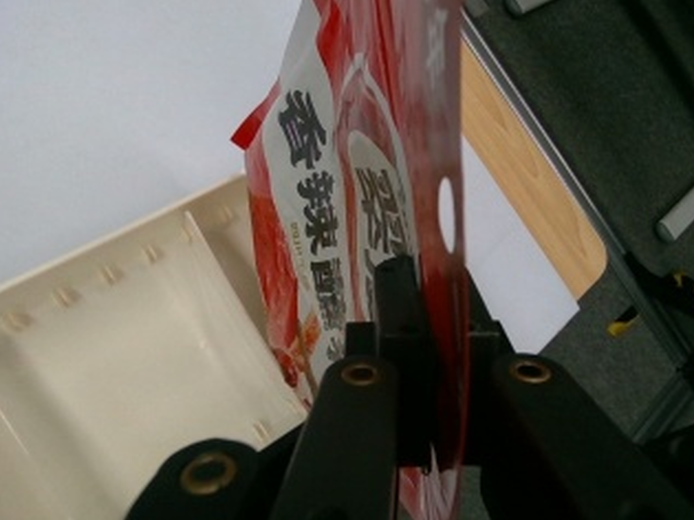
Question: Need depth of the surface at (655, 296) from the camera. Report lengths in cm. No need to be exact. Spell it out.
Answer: One hundred twenty-seven centimetres

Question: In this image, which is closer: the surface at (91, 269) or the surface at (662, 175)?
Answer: The surface at (91, 269)

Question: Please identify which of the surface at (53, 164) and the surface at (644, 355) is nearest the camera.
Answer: The surface at (53, 164)

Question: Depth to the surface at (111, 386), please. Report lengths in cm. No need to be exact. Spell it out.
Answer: Twenty-eight centimetres

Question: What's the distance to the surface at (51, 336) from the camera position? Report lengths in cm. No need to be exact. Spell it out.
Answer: Twenty-seven centimetres

